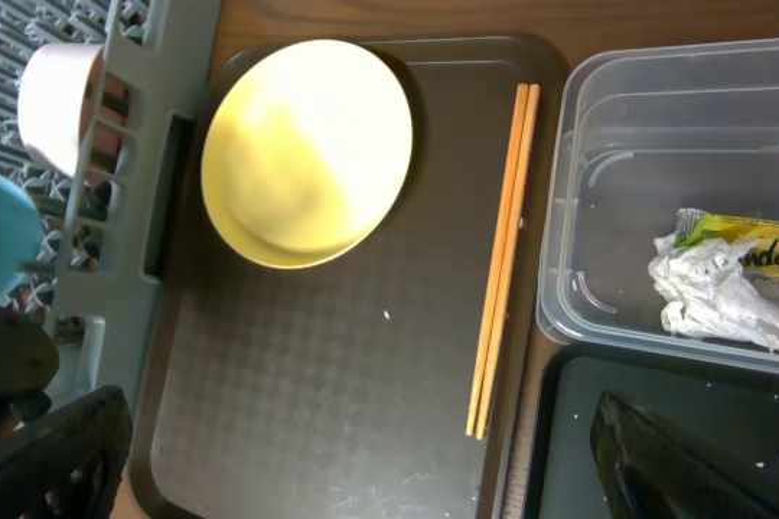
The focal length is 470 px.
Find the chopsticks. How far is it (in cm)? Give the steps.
Pixel: (502, 260)
Edge pixels: (475, 437), (529, 83)
Size in the image = sqrt((529 - 475)**2 + (437 - 83)**2) = 358 px
True size ~ 23.9 cm
Distance = focal length * true size / size in the image = 470 * 23.9 / 358 = 31.4 cm
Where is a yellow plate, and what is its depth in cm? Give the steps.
Pixel: (309, 150)
Edge pixels: (222, 238), (390, 71)
Size in the image = sqrt((390 - 222)**2 + (238 - 71)**2) = 237 px
True size ~ 18.5 cm
Distance = focal length * true size / size in the image = 470 * 18.5 / 237 = 36.7 cm
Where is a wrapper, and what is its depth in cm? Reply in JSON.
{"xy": [735, 281], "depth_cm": 22.9}
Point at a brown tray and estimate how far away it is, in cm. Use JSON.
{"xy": [332, 389], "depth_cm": 34.2}
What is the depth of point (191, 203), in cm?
41.5
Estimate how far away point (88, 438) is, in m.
0.09
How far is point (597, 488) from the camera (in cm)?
26.8
